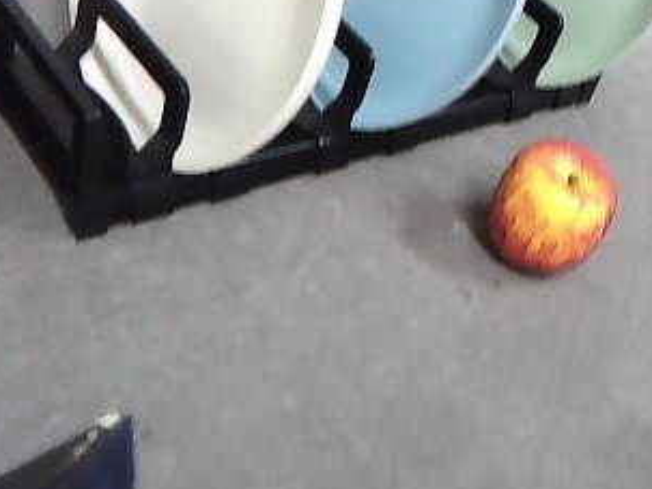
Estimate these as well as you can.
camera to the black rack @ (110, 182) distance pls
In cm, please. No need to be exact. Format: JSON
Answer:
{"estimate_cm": 49}
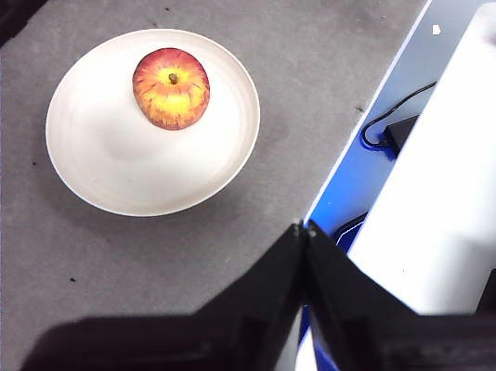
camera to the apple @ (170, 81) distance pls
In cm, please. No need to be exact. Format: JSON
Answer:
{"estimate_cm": 41}
